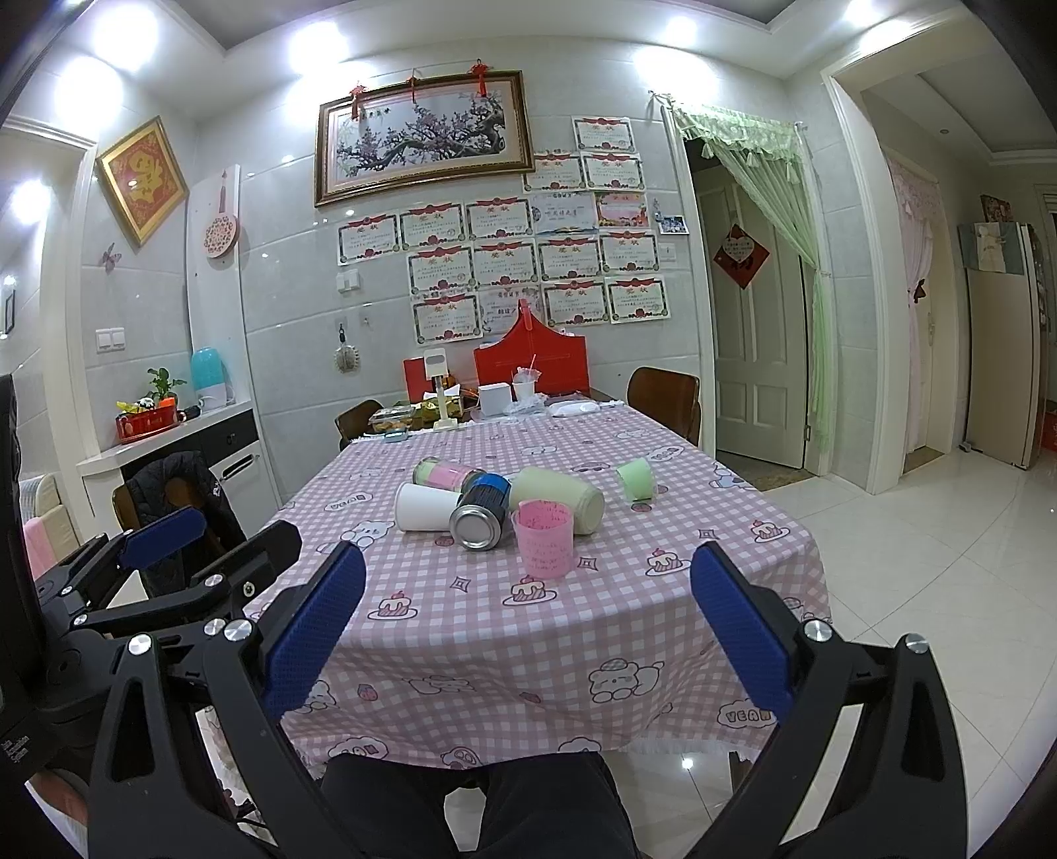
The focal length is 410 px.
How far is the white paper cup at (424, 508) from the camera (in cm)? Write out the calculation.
Real span ≈ 6.3 cm
Edges: (420, 531), (429, 487)
Span in the image = √((429 - 420)² + (531 - 487)²) = 45 px
Depth = focal length × real span / span in the image = 410 × 6.3 / 45 = 57.4 cm
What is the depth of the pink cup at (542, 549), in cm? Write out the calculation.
Real span ≈ 8.9 cm
Edges: (542, 500), (542, 579)
Span in the image = 579 - 500 = 79 px
Depth = focal length × real span / span in the image = 410 × 8.9 / 79 = 46.2 cm
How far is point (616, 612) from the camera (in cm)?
35.1
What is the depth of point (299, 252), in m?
1.48
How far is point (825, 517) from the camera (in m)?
1.59
